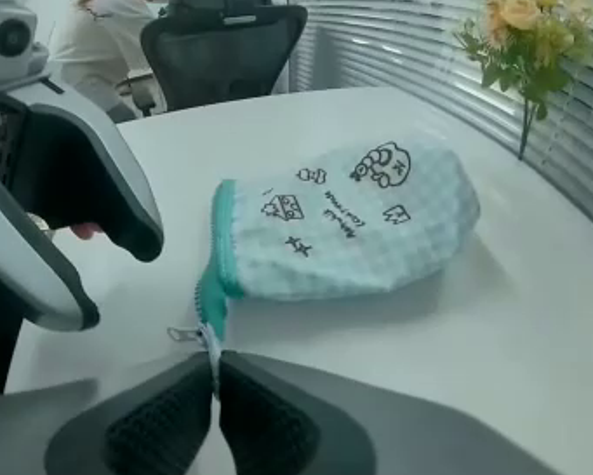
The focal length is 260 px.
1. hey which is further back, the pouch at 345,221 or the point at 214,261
The pouch at 345,221
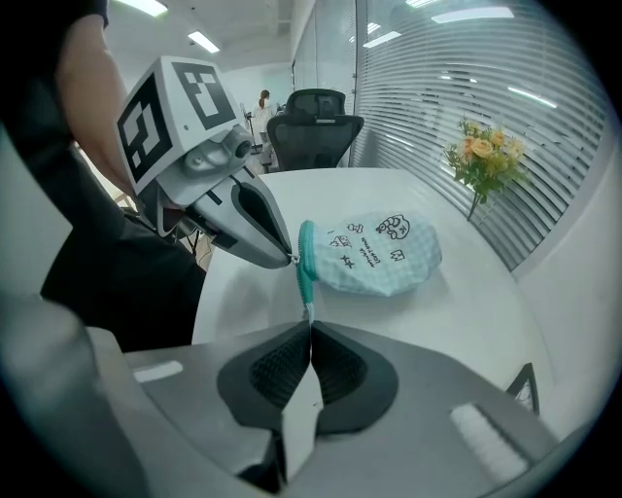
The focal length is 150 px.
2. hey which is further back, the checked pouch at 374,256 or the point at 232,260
The point at 232,260
